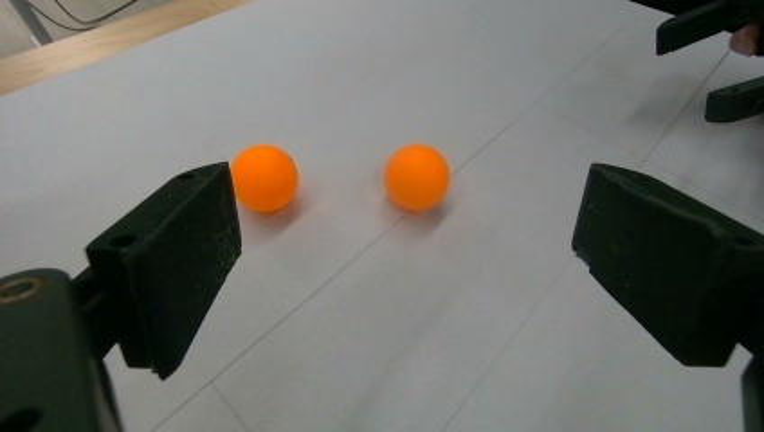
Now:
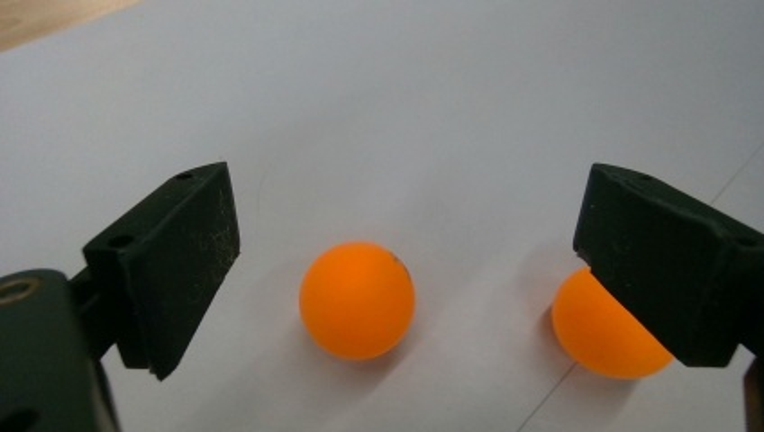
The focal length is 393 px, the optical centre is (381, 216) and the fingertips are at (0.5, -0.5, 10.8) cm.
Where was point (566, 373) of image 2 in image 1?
[399, 219]
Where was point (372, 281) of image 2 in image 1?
[268, 160]
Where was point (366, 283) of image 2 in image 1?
[265, 161]
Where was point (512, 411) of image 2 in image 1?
[363, 239]
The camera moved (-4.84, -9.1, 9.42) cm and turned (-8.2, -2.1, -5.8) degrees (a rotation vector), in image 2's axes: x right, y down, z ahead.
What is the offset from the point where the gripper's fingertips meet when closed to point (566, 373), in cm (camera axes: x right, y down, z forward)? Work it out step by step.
In image 1: (399, 219)
Lens distortion: small
Without the rotation = (399, 219) rotated by (8.2, 2.1, 5.8) degrees = (416, 165)
Shift in y = 165 - 373 = -208 px
Pixels from centre = 165 - 216 = -51 px
Depth = (focal length × move down - pixels from centre × move ahead) / shift = (393 × (-9.1) - (-51) × 9.42) / (-208) = (-3576.3 - (-480.42)) / (-208) = -3095.88 / (-208) = 14.9 cm
Right of the camera = (x - centre x) × depth / focal length = (566 - 381) × 14.9 / 393 = 7.0 cm
Down from the camera = (y - centre y) × depth / focal length = (373 - 216) × 14.9 / 393 = 6.0 cm
Offset = (right, down, depth) - fingertips = (7.0, 6.0, 14.9) - (0.5, -0.5, 10.8) = (6.5, 6.5, 4.1) cm
If I closed now, would that point be between the fingertips? no
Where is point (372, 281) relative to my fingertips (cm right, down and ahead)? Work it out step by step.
In image 1: (268, 160)
Lens distortion: small
Without the rotation = (268, 160) rotated by (8.2, 2.1, 5.8) degrees = (289, 91)
Shift in y = 91 - 281 = -190 px
Pixels from centre = 91 - 216 = -125 px
Depth = (focal length × move down - pixels from centre × move ahead) / shift = (393 × (-9.1) - (-125) × 9.42) / (-190) = (-3576.3 - (-1177.5)) / (-190) = -2398.8 / (-190) = 12.6 cm
Right of the camera = (x - centre x) × depth / focal length = (372 - 381) × 12.6 / 393 = -0.3 cm
Down from the camera = (y - centre y) × depth / focal length = (281 - 216) × 12.6 / 393 = 2.1 cm
Offset = (right, down, depth) - fingertips = (-0.3, 2.1, 12.6) - (0.5, -0.5, 10.8) = (-0.8, 2.6, 1.8) cm
If I closed now, would that point be between the fingertips? no
